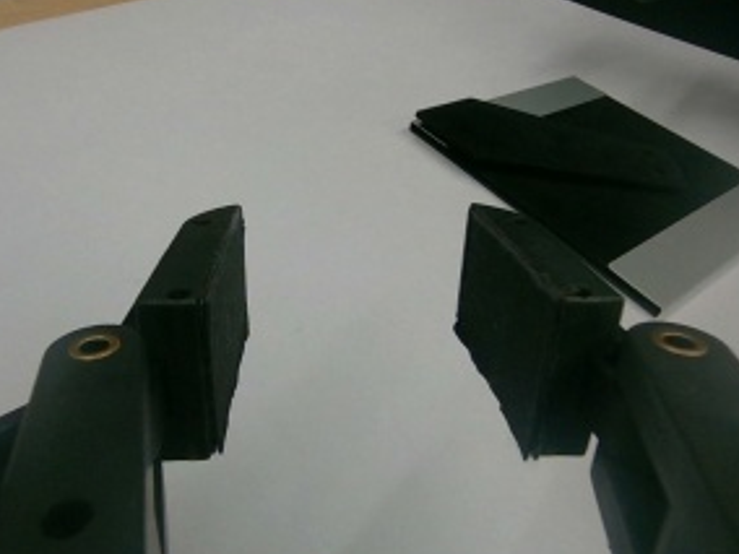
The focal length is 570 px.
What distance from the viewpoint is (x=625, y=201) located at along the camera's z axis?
304 millimetres

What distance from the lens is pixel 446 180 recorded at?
11.49 inches

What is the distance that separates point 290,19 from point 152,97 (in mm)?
159

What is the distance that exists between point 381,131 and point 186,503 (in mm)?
225

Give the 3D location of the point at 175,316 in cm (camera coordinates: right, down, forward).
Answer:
(-2.7, 0.5, 7.6)

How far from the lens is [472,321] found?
107 millimetres

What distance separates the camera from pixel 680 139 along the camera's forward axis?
14.59 inches

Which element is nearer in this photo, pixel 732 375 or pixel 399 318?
pixel 732 375

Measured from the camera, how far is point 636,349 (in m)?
0.076

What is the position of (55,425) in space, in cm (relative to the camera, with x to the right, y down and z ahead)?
(-3.5, 1.6, 5.9)

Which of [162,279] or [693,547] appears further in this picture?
[162,279]

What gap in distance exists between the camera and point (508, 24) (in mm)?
488

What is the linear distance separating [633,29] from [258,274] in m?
0.491

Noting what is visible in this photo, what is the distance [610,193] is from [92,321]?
0.846ft

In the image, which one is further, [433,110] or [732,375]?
[433,110]

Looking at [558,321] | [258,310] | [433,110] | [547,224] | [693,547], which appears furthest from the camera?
[433,110]

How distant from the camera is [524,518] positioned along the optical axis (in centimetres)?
16.9

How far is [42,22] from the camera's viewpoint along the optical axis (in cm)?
33.8

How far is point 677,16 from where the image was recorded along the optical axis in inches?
22.59

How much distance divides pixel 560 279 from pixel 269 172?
20.4 cm

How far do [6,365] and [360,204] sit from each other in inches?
6.22

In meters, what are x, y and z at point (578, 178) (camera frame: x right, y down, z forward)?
(0.110, -0.052, 0.309)

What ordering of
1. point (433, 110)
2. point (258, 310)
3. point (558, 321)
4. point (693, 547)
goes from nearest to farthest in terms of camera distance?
point (693, 547)
point (558, 321)
point (258, 310)
point (433, 110)
